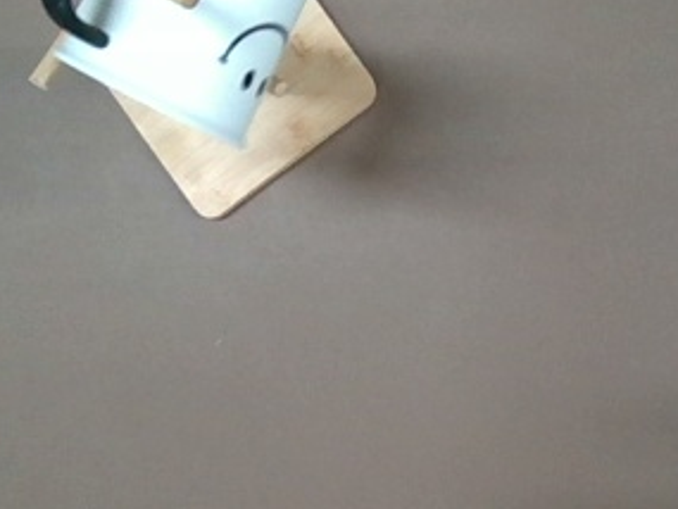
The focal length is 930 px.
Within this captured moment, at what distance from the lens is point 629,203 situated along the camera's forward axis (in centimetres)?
65.9

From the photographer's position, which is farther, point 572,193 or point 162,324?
point 162,324

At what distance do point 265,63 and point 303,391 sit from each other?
1.062 ft

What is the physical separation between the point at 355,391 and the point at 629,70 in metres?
0.306

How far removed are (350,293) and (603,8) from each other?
0.273m

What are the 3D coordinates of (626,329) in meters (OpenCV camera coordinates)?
(0.210, 0.054, 0.656)

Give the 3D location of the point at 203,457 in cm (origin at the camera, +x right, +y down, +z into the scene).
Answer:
(-10.3, 15.6, 70.5)

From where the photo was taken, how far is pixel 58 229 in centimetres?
72.9

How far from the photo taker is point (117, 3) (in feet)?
1.325

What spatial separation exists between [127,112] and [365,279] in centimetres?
21.5

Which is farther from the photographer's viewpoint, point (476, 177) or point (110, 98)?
point (110, 98)

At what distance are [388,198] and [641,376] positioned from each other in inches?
8.92

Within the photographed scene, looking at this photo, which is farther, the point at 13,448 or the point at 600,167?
the point at 13,448

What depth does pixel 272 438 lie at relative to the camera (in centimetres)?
69.7

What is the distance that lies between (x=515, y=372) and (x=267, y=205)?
221 millimetres

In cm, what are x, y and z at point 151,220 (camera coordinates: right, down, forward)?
(-13.9, -2.4, 71.7)

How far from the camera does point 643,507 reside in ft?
2.130

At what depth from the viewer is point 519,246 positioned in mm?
671

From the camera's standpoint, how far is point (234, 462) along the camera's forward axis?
70.1cm

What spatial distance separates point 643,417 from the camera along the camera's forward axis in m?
0.652

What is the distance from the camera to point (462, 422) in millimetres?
673
